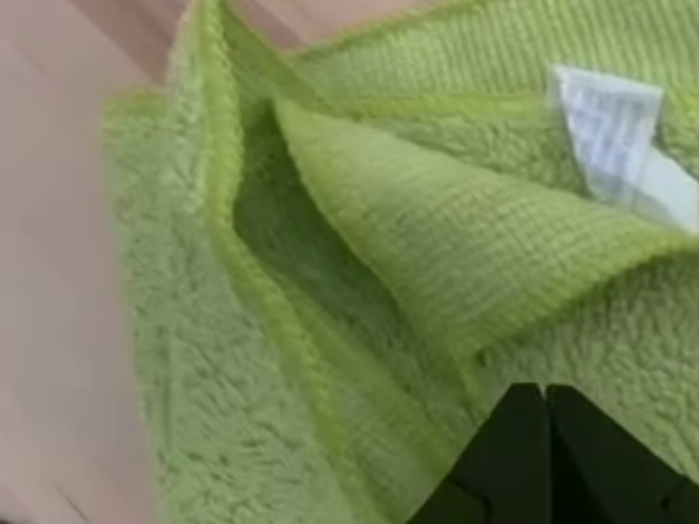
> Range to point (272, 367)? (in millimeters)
144 mm.
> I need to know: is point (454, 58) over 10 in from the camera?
No.
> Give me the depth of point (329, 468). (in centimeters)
13.9 cm.
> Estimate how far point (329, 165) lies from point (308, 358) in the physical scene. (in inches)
1.4 in.
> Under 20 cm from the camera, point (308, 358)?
Yes.
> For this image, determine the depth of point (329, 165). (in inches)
5.1 in.
